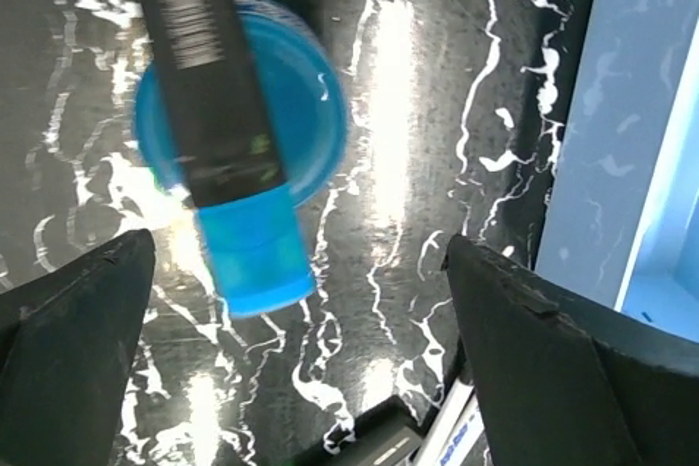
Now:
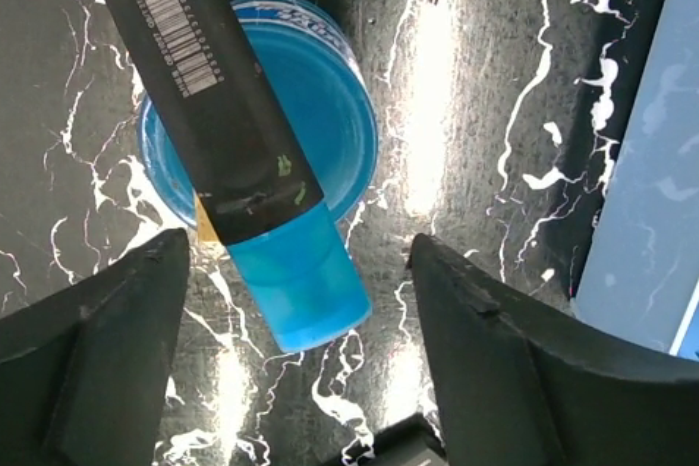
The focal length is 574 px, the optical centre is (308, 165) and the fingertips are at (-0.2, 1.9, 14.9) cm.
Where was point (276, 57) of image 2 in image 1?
[257, 46]
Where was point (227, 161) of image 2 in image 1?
[213, 131]
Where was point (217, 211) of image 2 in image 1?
[195, 175]
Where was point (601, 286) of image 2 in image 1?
[557, 259]
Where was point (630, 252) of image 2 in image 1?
[581, 227]
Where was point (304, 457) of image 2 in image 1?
[287, 446]
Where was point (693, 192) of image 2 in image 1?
[631, 168]
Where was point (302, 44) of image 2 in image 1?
[281, 35]
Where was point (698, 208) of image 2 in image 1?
[636, 183]
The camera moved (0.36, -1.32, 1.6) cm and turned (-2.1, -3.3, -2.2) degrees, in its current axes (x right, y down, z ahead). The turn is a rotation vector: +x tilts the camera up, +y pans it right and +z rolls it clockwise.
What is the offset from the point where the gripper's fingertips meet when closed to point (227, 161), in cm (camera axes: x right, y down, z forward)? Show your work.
In image 1: (213, 131)
Lens distortion: small
With the camera's turn undone = (213, 131) rotated by (2.1, 3.3, 2.2) degrees = (248, 107)
Shift in y = 107 − 161 = -54 px
Pixels from centre = 107 − 165 = -58 px
Depth = (focal length × move down − pixels from centre × move ahead) / shift = (574 × (-1.32) − (-58) × 1.6) / (-54) = (-757.68 − (-92.8)) / (-54) = -664.88 / (-54) = 12.3 cm
Right of the camera = (x − centre x) × depth / focal length = (227 − 308) × 12.3 / 574 = -1.7 cm
Down from the camera = (y − centre y) × depth / focal length = (161 − 165) × 12.3 / 574 = -0.1 cm
From the fingertips = (right, down, depth) − fingertips = (-1.7, -0.1, 12.3) − (-0.2, 1.9, 14.9) = (-1.5, -2.0, -2.6) cm
Between the fingers? no
